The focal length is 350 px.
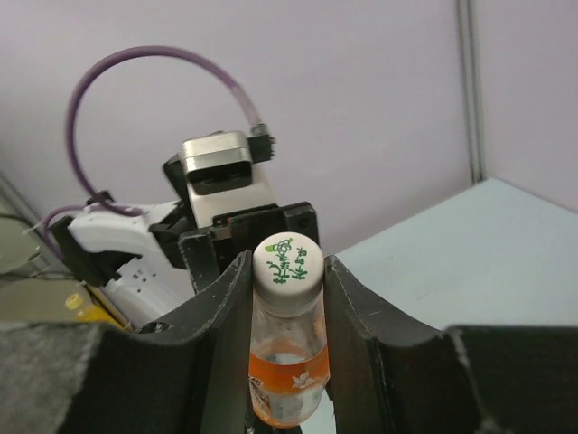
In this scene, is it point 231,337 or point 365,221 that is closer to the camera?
point 231,337

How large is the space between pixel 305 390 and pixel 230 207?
13.4cm

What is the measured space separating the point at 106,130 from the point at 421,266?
27.77 inches

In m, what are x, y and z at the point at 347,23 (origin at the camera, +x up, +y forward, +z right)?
(0.406, 0.728, 0.113)

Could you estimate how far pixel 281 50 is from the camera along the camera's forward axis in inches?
28.22

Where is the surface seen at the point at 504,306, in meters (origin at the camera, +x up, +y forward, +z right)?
(-0.156, 0.622, 0.376)

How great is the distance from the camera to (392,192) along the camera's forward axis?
94.6cm

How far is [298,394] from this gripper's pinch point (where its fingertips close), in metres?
0.07

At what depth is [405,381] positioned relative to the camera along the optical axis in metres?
0.05

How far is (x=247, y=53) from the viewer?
703 millimetres

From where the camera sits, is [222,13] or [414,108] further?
[414,108]

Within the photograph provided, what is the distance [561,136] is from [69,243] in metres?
0.91

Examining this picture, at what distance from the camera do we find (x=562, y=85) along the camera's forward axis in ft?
2.17

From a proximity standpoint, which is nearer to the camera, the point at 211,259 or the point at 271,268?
the point at 271,268

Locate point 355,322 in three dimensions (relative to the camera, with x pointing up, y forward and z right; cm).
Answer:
(-2.3, 7.7, 1.4)

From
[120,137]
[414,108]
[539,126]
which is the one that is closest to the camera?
[120,137]

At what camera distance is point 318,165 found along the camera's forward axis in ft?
2.80

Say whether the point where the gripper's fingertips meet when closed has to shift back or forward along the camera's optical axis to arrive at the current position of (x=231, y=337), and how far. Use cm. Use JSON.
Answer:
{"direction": "back", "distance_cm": 6.4}

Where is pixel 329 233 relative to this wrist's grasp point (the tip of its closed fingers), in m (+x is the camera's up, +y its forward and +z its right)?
(-0.022, 0.801, 0.098)

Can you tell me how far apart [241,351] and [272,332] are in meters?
0.05

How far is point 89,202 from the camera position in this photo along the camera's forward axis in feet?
1.66

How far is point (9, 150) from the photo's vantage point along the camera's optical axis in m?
0.66

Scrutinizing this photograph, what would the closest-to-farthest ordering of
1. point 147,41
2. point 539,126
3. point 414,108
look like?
point 147,41 → point 539,126 → point 414,108

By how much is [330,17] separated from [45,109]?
578 mm

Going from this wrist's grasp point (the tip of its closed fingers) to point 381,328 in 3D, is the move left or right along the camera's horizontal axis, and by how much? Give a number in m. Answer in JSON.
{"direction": "right", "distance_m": 0.019}

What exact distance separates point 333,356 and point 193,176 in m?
0.16

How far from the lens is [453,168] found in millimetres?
964
